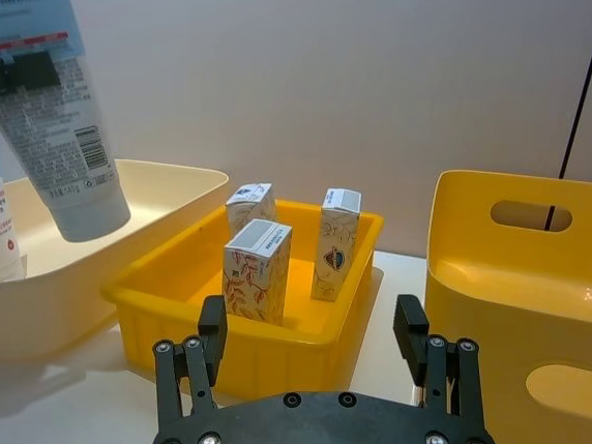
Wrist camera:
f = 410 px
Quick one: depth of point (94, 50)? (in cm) 57.8
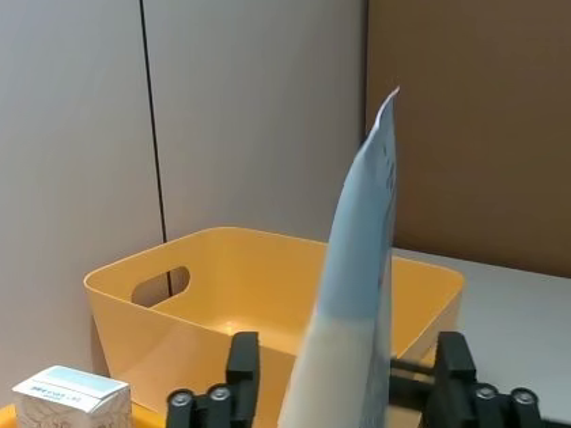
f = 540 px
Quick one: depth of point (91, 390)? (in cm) 33.1
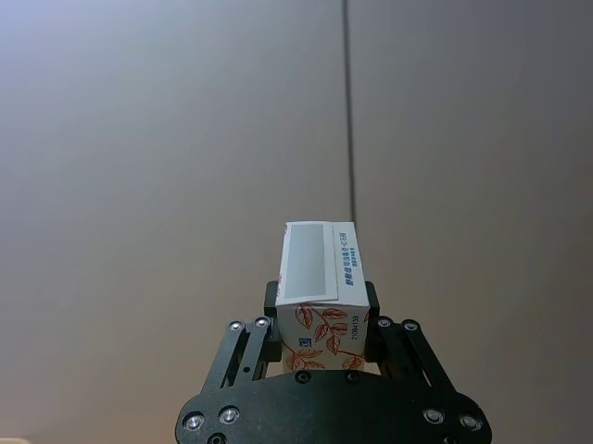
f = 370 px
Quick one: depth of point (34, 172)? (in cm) 42.3
